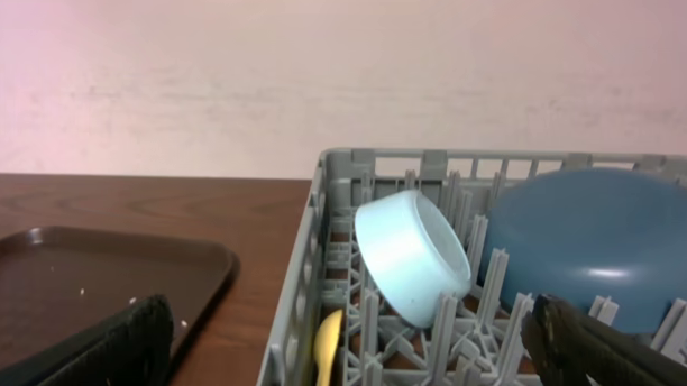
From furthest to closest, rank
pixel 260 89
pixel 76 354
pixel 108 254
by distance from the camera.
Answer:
pixel 260 89 > pixel 108 254 > pixel 76 354

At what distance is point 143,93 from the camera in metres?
0.576

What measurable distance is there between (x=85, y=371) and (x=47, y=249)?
48.3cm

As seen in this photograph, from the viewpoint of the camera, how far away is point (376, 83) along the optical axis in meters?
0.554

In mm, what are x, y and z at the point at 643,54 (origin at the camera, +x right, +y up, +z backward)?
(432, 200, -517)

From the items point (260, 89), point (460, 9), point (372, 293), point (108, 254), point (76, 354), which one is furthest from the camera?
point (260, 89)

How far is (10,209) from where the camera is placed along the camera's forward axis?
529mm

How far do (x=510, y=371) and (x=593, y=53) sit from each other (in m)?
0.482

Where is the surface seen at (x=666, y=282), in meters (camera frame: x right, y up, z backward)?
(0.228, -0.063, -0.255)

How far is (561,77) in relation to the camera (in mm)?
537

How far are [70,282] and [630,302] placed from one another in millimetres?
511

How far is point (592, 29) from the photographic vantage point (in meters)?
0.507

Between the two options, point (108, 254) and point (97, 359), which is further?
point (108, 254)

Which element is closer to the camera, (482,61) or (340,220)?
(340,220)

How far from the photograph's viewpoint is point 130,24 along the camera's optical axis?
0.534 meters

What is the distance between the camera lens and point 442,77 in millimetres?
546

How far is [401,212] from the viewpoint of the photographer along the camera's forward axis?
0.283 meters

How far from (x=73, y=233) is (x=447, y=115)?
542mm

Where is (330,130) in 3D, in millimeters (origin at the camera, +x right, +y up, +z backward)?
(-21, 101, -589)

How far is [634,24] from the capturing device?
502mm

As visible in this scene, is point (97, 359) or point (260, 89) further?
point (260, 89)

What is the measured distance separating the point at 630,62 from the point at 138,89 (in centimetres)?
74.4

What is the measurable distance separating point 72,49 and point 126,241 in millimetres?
336
